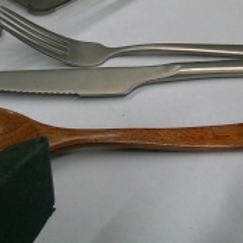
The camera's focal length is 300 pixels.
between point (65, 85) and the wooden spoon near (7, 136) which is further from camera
point (65, 85)
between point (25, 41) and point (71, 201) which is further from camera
point (25, 41)
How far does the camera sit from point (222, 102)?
17.1 cm
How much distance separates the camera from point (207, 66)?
18.3 cm
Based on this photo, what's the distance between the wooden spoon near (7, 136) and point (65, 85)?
4.5 cm
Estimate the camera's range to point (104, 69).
18.0 cm
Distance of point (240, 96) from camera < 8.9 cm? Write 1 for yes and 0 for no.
0
